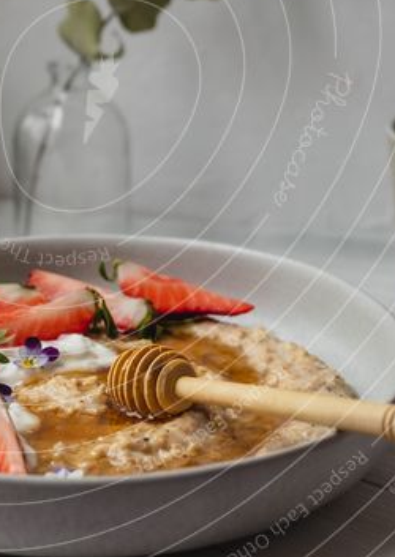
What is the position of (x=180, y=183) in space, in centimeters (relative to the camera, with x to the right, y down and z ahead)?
(-1, -7, 108)

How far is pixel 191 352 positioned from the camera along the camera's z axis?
2.49 ft

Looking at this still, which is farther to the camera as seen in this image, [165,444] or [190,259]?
[190,259]

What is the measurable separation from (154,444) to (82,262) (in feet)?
0.68

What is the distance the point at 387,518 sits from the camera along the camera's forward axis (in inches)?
25.9

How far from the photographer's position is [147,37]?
104 centimetres

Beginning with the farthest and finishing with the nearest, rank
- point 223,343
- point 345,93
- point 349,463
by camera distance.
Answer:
point 345,93 > point 223,343 > point 349,463

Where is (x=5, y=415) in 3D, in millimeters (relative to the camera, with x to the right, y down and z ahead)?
(-80, 57, 647)

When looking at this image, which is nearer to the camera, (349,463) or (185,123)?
(349,463)

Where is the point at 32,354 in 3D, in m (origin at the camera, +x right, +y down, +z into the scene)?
(-0.08, 0.04, 0.74)

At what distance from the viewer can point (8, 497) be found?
58 cm

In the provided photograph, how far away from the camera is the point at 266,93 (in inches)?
40.6

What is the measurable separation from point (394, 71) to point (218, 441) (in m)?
0.42

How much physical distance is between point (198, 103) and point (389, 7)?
0.15 meters

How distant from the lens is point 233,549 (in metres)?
0.64

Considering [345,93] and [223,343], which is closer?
[223,343]

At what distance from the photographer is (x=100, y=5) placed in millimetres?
1037

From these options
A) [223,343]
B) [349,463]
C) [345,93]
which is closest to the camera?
[349,463]

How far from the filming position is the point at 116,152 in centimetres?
102

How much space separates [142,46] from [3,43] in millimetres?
104

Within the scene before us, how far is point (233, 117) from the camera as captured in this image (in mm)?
1046

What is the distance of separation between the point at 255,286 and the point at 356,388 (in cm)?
10

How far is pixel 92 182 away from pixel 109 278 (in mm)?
212
